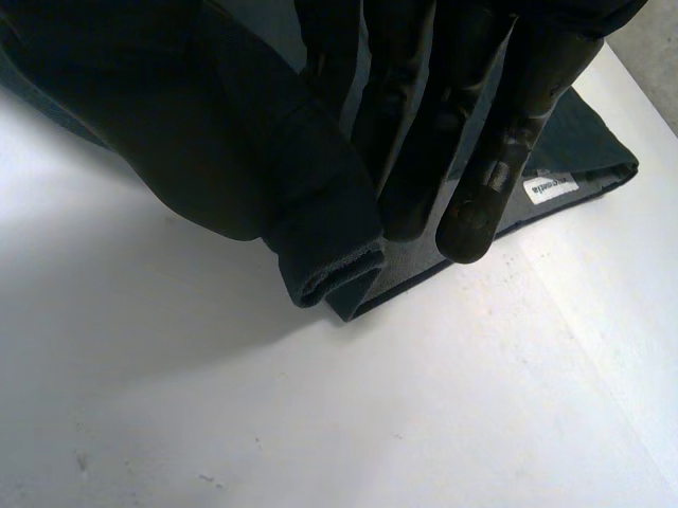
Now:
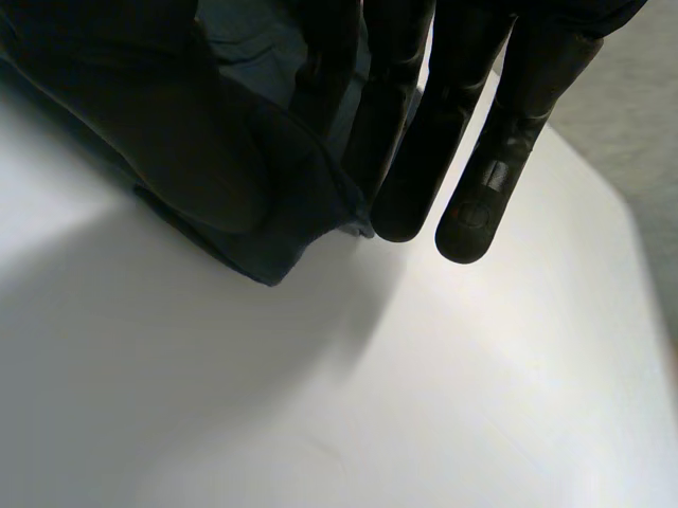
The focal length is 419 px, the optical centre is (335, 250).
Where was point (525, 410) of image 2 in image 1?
out of view
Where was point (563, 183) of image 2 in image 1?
out of view
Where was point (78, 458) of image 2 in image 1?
out of view
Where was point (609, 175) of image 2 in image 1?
out of view
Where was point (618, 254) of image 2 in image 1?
out of view
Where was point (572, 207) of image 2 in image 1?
out of view
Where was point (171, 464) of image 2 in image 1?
out of view
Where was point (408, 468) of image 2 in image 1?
out of view
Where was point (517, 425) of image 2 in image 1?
out of view
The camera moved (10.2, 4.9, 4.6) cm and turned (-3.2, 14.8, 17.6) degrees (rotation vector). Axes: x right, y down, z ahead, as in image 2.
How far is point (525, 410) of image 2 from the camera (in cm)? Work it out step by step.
In image 1: out of view, so can't triangulate
Depth by eye ≈ 23.5 cm
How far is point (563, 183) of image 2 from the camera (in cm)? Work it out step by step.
In image 1: out of view, so can't triangulate
Depth by eye ≈ 49.5 cm
